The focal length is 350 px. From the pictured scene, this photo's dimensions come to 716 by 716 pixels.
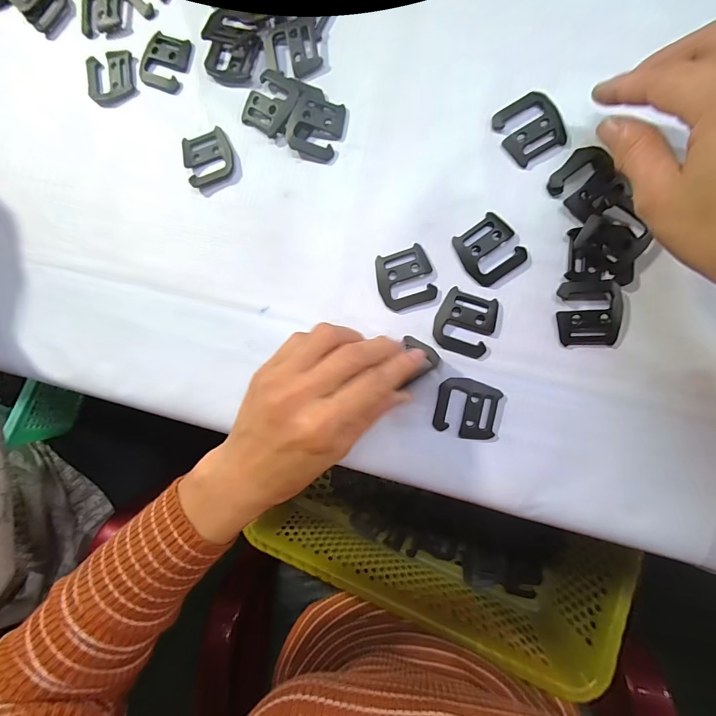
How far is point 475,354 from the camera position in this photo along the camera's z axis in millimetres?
226

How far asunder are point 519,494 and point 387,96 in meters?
0.277

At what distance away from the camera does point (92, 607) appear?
0.202m

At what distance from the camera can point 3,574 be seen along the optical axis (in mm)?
255

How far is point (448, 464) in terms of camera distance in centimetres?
22.8

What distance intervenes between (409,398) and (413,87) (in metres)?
0.206

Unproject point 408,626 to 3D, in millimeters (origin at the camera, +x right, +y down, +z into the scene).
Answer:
(46, 246, 320)

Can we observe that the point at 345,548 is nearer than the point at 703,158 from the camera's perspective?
No

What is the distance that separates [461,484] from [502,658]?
0.670 feet

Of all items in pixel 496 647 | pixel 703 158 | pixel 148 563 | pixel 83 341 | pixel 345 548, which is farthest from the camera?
pixel 345 548

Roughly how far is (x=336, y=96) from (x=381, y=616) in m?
0.452

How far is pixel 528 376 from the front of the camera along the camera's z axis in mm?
222

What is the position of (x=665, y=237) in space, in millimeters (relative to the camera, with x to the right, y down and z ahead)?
(142, -56, 164)

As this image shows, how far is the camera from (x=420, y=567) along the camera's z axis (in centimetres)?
39.3

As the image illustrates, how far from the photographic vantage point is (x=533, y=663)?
310mm

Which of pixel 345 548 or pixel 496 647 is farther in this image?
pixel 345 548

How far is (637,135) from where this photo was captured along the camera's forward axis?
0.568 feet

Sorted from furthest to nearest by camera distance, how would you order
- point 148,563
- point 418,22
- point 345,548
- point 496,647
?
point 345,548
point 496,647
point 418,22
point 148,563

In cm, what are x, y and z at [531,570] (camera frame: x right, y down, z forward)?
(19.0, 23.2, 38.4)

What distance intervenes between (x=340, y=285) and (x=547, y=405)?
0.155m

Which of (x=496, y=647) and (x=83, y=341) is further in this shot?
(x=496, y=647)

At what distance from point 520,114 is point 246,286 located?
21.4cm

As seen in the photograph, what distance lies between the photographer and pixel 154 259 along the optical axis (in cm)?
26.6
